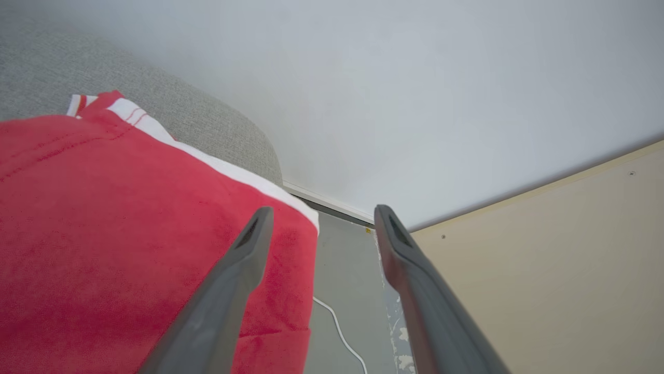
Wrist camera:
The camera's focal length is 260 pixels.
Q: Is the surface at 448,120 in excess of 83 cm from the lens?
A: No
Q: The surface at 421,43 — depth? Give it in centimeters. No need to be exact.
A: I'd estimate 43 cm.
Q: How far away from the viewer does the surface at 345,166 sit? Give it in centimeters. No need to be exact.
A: 69 cm or so.
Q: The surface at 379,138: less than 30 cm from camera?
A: No
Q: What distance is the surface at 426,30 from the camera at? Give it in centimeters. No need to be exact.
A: The camera is 41 cm from the surface at 426,30.
